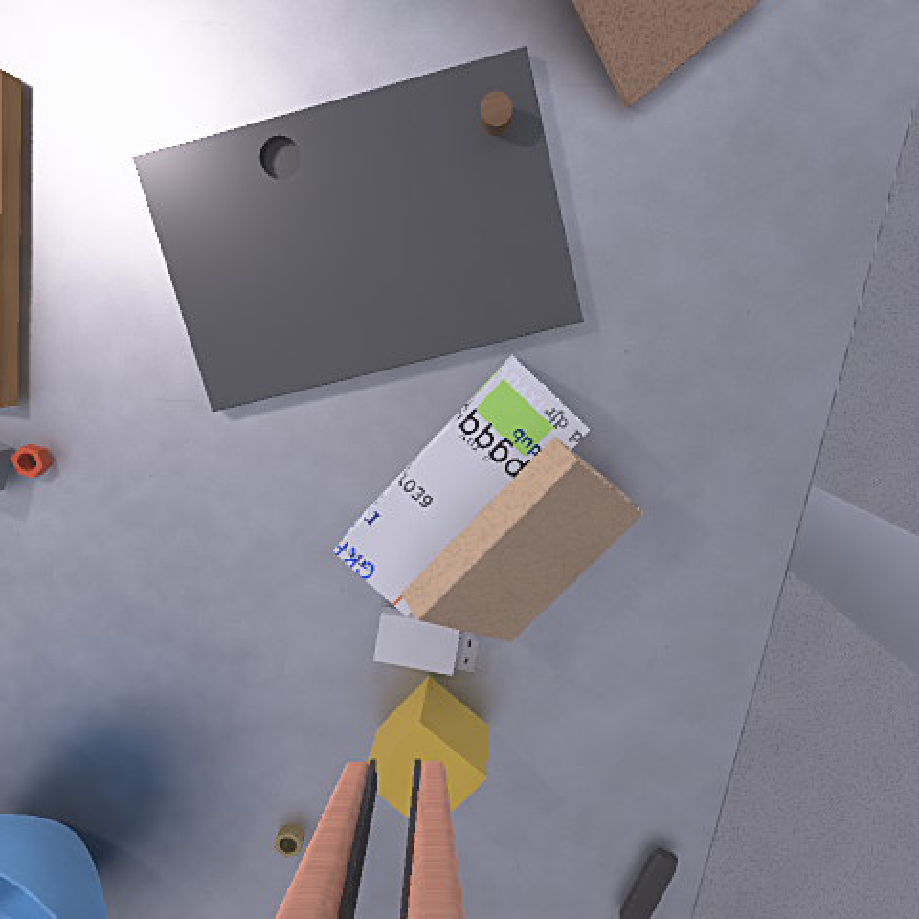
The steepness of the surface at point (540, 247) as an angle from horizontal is 0°.
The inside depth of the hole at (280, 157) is 0.6 cm.
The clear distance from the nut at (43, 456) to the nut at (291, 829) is 20.6 cm.
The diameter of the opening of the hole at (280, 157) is 1.7 cm.
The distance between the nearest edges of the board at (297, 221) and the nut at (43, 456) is 8.3 cm.
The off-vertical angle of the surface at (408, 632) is 90°.
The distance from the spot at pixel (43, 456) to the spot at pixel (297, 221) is 15.7 cm.
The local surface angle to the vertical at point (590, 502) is 44°.
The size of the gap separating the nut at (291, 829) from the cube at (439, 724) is 6.9 cm.
